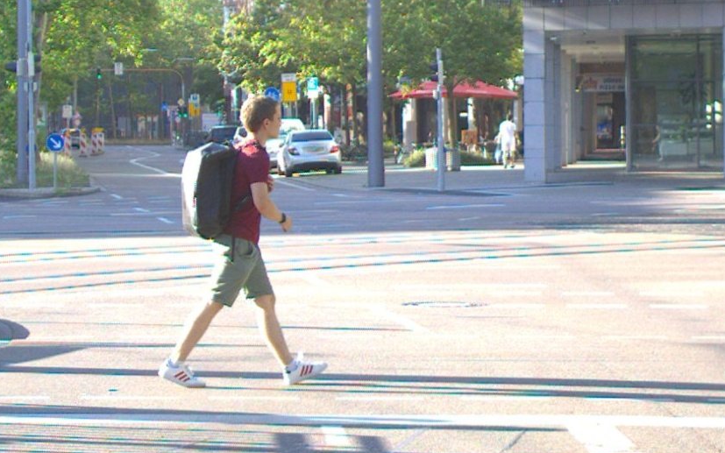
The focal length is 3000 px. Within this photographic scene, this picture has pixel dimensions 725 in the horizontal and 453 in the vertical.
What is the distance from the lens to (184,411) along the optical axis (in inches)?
638

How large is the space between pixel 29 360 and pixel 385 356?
2.39 meters

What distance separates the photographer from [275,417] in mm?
15816

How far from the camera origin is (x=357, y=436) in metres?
14.9

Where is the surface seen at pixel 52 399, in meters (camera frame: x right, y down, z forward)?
(-1.73, 0.96, 16.74)

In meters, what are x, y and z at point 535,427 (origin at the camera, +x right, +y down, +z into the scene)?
(0.89, 1.02, 15.42)

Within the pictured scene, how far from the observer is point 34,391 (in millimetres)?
17365

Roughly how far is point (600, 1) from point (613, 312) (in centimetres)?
5187

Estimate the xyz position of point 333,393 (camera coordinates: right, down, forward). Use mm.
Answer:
(-169, 963, 17434)

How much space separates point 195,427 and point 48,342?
6290 millimetres

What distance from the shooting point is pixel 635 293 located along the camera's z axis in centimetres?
2777

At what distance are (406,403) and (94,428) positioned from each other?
227 centimetres

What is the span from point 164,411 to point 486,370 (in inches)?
136

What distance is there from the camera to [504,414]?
53.1ft

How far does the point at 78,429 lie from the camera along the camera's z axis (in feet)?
49.3

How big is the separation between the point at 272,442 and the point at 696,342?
763 centimetres

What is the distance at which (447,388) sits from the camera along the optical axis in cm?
1776

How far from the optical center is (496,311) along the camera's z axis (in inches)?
993
